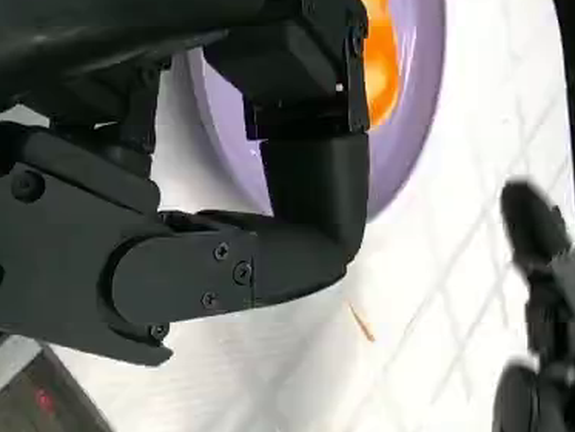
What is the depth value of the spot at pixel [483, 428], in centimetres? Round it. 59 centimetres
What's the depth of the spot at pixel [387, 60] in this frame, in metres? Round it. 0.30 metres
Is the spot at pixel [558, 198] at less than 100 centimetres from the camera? yes
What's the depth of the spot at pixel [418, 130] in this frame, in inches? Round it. 14 inches
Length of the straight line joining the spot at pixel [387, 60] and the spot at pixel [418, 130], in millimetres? 79 millimetres
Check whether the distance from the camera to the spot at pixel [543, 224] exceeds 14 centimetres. yes
